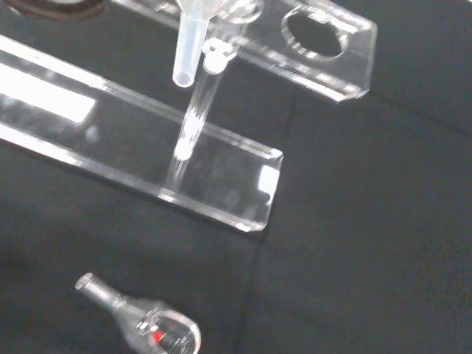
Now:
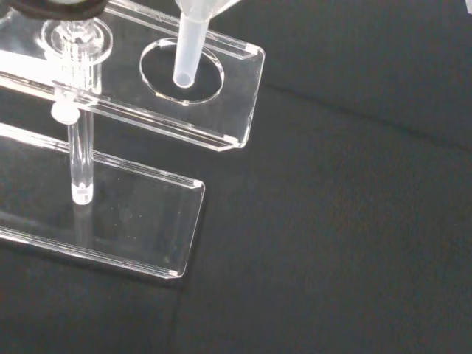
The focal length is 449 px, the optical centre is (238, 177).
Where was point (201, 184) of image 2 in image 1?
[280, 153]
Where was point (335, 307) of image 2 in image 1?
[394, 276]
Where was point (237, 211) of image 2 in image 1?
[310, 182]
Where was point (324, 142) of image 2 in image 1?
[386, 133]
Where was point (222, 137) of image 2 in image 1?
[344, 88]
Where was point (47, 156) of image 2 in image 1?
[151, 116]
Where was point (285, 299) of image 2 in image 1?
[350, 262]
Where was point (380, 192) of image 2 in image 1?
[437, 182]
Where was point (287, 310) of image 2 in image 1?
[353, 272]
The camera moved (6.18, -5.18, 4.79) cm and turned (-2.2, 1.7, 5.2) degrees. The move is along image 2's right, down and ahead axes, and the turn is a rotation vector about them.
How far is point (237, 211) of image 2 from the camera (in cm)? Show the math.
In image 1: (310, 182)
Lens distortion: small
With the camera's turn undone = (310, 182) rotated by (2.2, -1.7, -5.2) degrees = (296, 159)
Shift in x = 296 − 237 = 59 px
Pixels from centre = 296 − 238 = 58 px
Depth = (focal length × move right − pixels from centre × move ahead) / shift = (449 × 6.18 − 58 × 4.79) / 59 = (2774.82 − 277.82) / 59 = 2497 / 59 = 42.3 cm
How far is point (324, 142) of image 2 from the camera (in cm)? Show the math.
In image 1: (386, 133)
Lens distortion: small
With the camera's turn undone = (386, 133) rotated by (2.2, -1.7, -5.2) degrees = (367, 103)
Shift in x = 367 − 324 = 43 px
Pixels from centre = 367 − 238 = 129 px
Depth = (focal length × move right − pixels from centre × move ahead) / shift = (449 × 6.18 − 129 × 4.79) / 43 = (2774.82 − 617.91) / 43 = 2156.91 / 43 = 50.2 cm
